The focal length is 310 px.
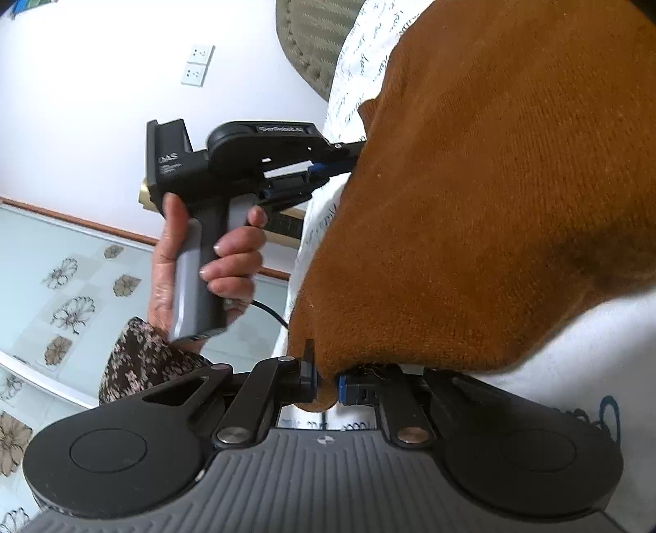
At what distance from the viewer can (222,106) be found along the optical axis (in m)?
0.958

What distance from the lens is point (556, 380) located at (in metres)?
0.074

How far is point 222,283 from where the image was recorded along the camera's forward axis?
0.729ft

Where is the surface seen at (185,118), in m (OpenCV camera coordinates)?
(-0.544, -0.598, 0.958)

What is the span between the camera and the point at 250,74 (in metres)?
0.908

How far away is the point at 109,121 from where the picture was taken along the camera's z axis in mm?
893

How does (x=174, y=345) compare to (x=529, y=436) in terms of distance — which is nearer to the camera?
(x=529, y=436)

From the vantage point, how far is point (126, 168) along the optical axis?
101.2 cm

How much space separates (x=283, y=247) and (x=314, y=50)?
79.8 centimetres

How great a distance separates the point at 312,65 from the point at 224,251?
968 mm

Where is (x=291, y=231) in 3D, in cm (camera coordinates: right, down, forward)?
(-12.0, -14.6, 98.7)

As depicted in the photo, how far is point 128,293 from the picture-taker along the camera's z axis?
0.892 metres

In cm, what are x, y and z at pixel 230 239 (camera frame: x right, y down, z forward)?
(-7.6, -2.8, 22.7)

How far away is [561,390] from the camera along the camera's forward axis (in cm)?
7.1

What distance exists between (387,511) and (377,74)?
37.6cm

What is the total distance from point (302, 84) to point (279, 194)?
35.84 inches

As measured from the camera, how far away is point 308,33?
2.664 feet

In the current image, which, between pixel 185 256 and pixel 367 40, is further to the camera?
pixel 367 40

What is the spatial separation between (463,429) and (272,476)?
0.133 feet

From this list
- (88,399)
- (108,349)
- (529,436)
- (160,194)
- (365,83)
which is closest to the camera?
(529,436)

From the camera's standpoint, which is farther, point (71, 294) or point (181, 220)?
point (71, 294)

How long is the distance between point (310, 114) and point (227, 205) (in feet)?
3.072

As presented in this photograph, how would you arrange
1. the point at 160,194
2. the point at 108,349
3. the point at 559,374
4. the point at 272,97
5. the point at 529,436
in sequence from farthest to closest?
the point at 272,97, the point at 108,349, the point at 160,194, the point at 559,374, the point at 529,436
